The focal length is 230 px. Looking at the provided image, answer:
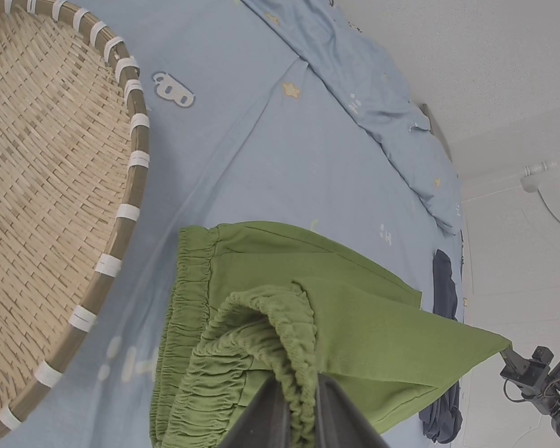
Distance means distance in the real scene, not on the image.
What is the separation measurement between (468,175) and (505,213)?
418 mm

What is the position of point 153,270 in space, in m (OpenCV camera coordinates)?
(-0.097, 0.033, 0.165)

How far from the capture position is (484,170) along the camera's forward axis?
42.30 inches

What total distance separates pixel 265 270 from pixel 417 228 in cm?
51.1

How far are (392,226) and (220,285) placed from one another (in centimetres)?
38.9

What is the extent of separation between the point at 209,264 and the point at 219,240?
0.068 feet

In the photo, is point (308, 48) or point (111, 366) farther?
point (308, 48)

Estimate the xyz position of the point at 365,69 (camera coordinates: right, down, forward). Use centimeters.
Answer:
(18.3, -35.2, 45.5)

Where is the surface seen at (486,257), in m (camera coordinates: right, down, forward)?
(0.940, 0.126, 0.813)

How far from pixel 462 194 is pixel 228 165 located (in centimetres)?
135.1

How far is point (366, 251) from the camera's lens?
35.8cm

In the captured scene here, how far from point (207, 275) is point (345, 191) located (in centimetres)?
26.4

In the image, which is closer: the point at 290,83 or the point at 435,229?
the point at 290,83

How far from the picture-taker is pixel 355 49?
454 mm

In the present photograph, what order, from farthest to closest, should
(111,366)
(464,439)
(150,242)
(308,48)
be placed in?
(464,439) > (308,48) > (150,242) > (111,366)

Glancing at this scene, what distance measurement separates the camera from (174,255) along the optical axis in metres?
0.180

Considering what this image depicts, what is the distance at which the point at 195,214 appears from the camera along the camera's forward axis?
0.659ft

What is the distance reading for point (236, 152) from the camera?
0.246m

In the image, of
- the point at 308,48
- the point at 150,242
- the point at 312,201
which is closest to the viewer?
the point at 150,242

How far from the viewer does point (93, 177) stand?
147 mm

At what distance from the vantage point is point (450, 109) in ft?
3.965

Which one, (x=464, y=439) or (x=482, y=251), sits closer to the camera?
(x=464, y=439)

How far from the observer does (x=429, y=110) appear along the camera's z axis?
122.4cm
